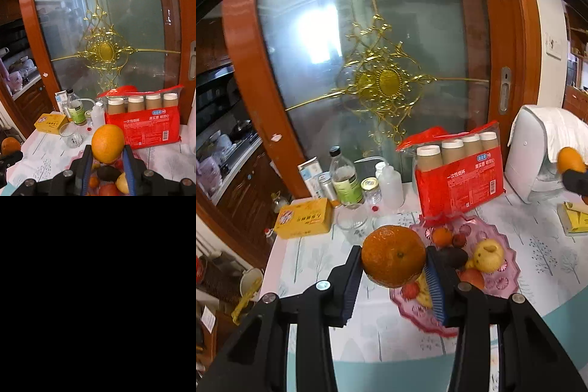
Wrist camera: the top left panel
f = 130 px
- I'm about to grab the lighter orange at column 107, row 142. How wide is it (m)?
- 0.030 metres
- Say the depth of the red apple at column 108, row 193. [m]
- 0.319 metres
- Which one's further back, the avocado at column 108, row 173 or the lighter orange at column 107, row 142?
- the avocado
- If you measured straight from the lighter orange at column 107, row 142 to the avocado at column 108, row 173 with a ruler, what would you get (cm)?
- 32.0 centimetres
